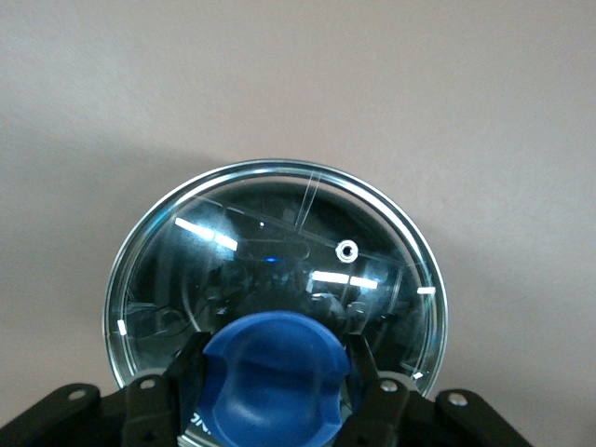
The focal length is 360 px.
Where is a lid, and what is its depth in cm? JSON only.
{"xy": [264, 235], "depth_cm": 18.0}
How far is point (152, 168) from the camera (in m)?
0.27
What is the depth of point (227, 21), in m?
0.26
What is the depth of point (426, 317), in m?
0.19
